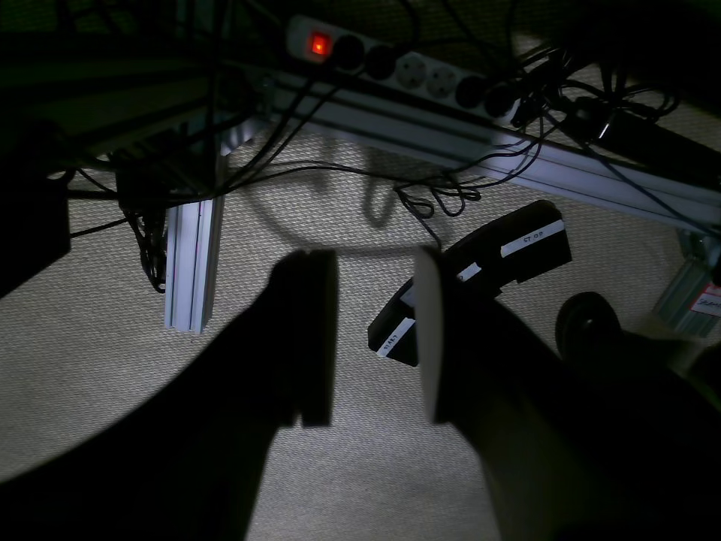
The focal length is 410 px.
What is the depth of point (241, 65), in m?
0.50
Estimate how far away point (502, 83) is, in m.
0.55
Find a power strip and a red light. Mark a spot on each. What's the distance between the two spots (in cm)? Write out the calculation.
Power strip: pixel (425, 77), depth ≈ 54.3 cm
Red light: pixel (318, 38), depth ≈ 51.9 cm
Difference across the image ≈ 14.3 cm
Depth difference = 54.3 - 51.9 = 2.4 cm
Total distance = sqrt(difference across the image^2 + depth difference^2) = sqrt(14.3^2 + 2.4^2) = 14.5 cm
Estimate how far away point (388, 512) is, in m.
0.98
